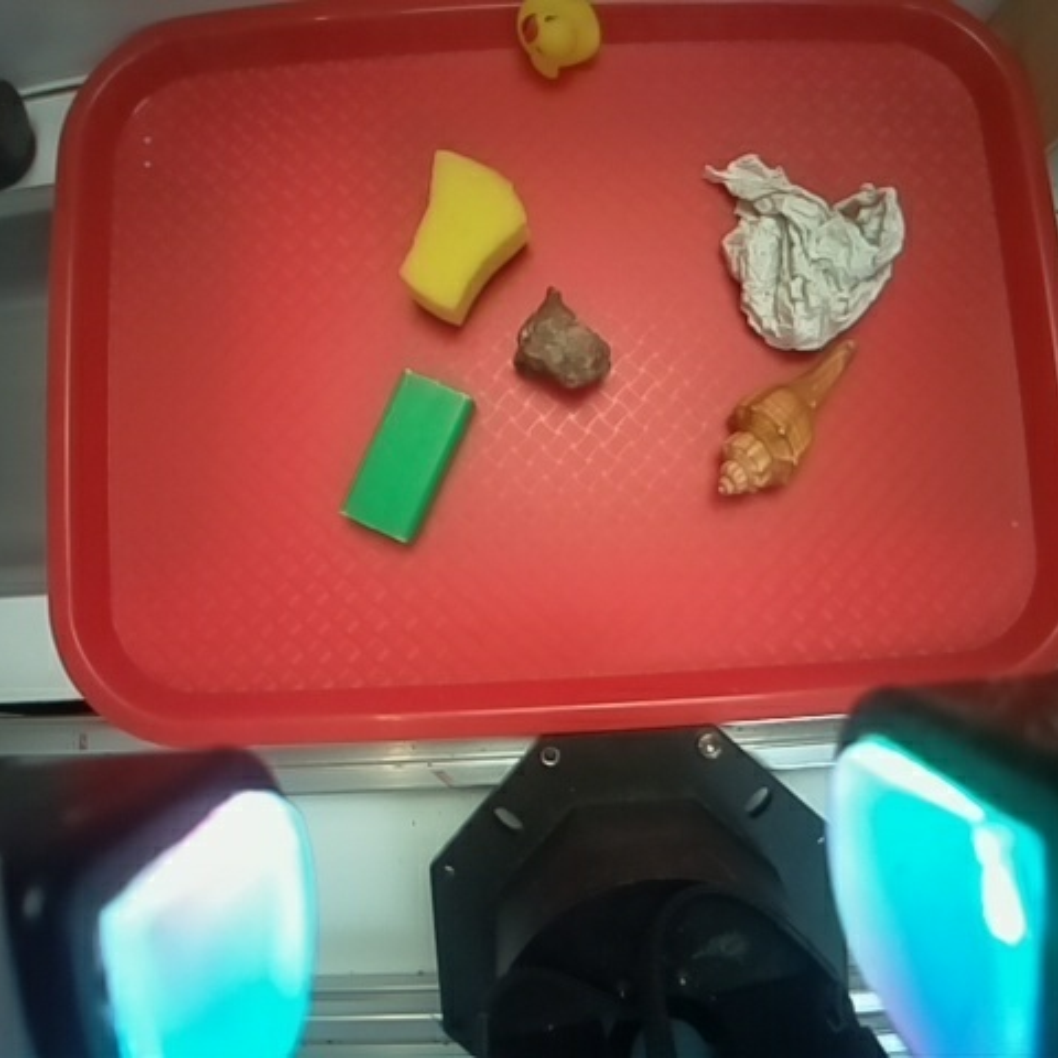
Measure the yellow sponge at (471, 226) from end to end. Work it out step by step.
Real size ≈ 6.0 cm
Edges: (444, 319), (489, 169)
Apparent size = √((489 - 444)² + (319 - 169)²) = 157 px
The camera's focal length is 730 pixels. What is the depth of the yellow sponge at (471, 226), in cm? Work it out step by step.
Distance from the camera = focal length × real size / apparent size = 730 × 6.0 / 157 = 27.9 cm
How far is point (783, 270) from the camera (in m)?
0.28
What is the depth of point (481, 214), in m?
0.27
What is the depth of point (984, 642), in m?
0.28
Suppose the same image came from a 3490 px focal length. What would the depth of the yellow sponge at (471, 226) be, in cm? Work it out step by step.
Distance from the camera = focal length × real size / apparent size = 3490 × 6.0 / 157 = 133.4 cm
